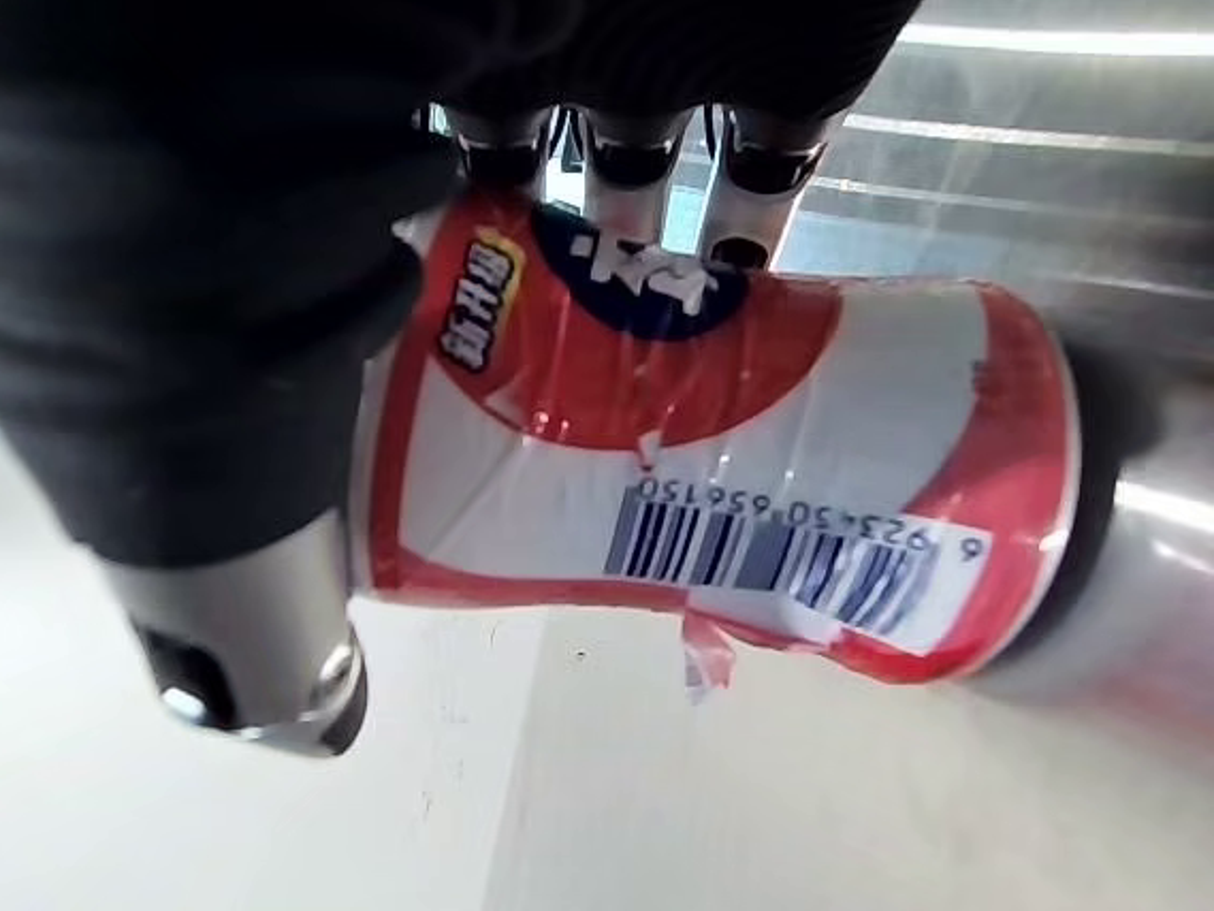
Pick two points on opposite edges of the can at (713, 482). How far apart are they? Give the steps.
Actual span ≈ 5.2 cm
Edge pixels: (692, 616), (748, 273)
Span in the image = √((748 − 692)² + (616 − 273)²) = 348 px
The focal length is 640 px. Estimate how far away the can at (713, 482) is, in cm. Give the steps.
Distance from the camera = focal length × actual span ÷ span in the image = 640 × 5.2 ÷ 348 = 9.6 cm
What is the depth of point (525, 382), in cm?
8.7
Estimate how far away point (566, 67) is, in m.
0.08
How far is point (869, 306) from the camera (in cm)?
9.8
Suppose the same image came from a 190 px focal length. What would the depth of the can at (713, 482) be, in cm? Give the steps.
Distance from the camera = focal length × actual span ÷ span in the image = 190 × 5.2 ÷ 348 = 2.8 cm
